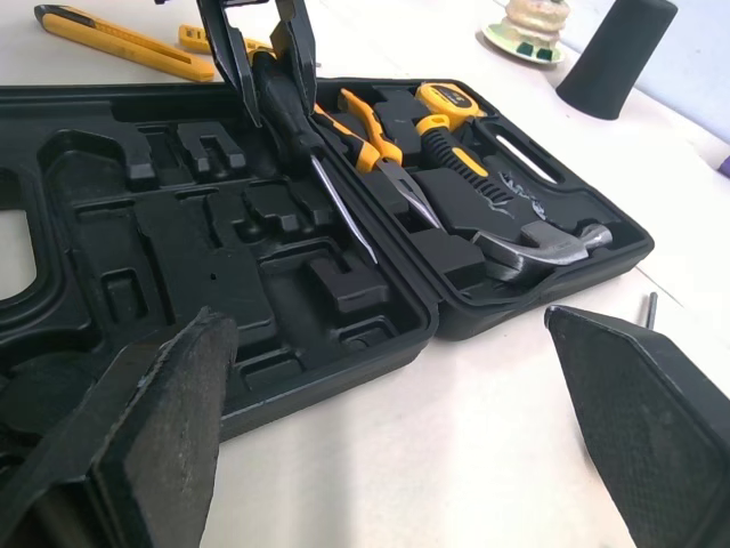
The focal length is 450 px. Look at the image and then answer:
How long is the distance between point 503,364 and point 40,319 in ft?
0.674

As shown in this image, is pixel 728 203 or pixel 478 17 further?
pixel 478 17

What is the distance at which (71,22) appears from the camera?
347 millimetres

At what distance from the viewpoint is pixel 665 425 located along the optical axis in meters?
0.064

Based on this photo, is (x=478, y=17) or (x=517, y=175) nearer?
(x=517, y=175)

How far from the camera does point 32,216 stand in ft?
0.645

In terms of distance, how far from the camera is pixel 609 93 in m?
0.514

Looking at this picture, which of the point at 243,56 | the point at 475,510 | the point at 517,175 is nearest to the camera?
the point at 475,510

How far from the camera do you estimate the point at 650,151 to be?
49.2cm

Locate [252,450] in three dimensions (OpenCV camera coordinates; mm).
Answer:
(-43, 66, 171)

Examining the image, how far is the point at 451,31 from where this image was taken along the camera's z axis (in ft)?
2.013

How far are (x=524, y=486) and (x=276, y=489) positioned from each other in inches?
4.06

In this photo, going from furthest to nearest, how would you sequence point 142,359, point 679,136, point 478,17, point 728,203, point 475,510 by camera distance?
point 478,17, point 679,136, point 728,203, point 475,510, point 142,359

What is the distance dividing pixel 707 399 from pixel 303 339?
15.8cm

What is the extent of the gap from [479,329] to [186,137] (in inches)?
7.93

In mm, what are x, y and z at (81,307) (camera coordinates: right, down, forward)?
(-113, 12, 176)

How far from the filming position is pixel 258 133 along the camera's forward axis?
28.7cm

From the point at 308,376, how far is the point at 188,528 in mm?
103

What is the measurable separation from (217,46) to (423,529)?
27.4 cm

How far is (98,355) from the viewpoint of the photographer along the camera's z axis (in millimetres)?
173

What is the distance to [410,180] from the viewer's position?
11.19 inches

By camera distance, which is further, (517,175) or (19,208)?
(517,175)

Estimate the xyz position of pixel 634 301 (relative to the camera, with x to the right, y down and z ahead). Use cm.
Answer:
(18.0, 1.6, 29.5)
